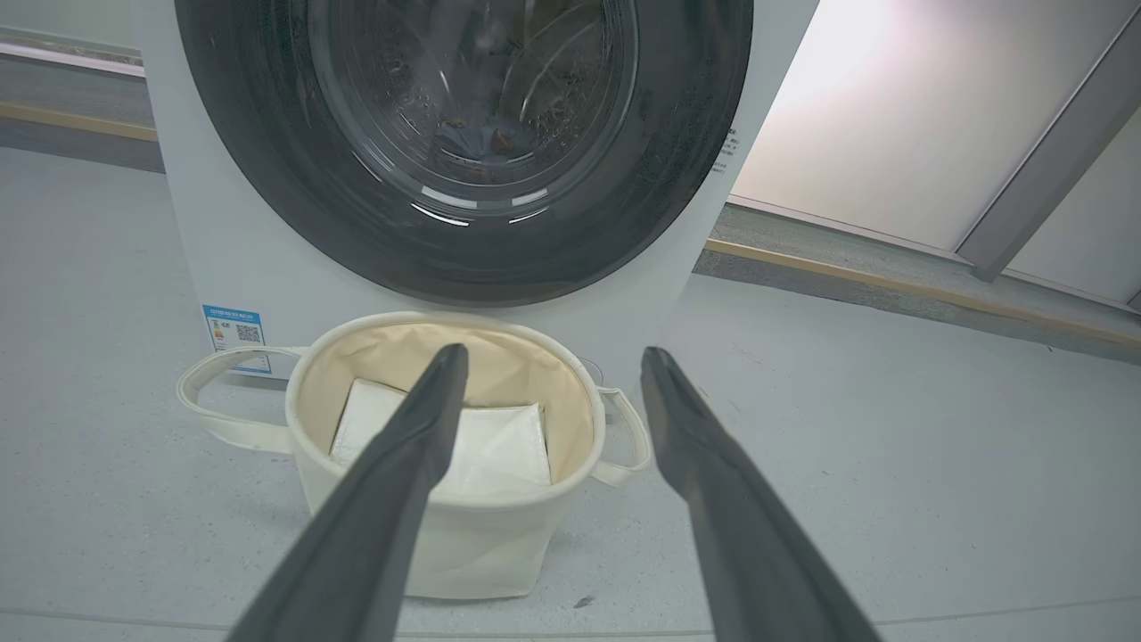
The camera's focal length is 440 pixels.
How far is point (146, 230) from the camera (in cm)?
88.3
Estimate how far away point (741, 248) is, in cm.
132.8
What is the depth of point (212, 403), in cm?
60.9
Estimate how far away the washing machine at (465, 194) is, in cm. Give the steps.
Actual size ≈ 60.0 cm
Opposite edges: (172, 194), (726, 194)
Apparent size = 726 − 172 = 554 px
Depth = focal length × actual size / apparent size = 440 × 60.0 / 554 = 47.7 cm
